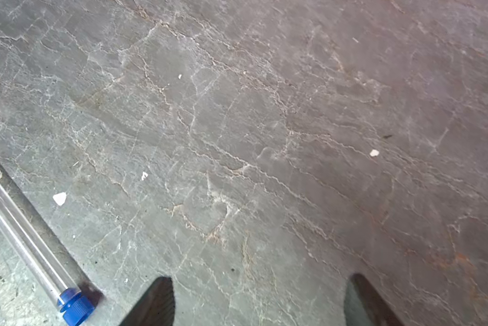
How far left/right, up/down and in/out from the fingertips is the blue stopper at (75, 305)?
Left 11.4 centimetres, down 9.5 centimetres, forward 6.5 centimetres

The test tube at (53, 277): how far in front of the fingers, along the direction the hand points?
8.2 centimetres

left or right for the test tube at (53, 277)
Left

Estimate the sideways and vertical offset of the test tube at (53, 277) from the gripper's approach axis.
Left 13.8 centimetres, down 9.5 centimetres

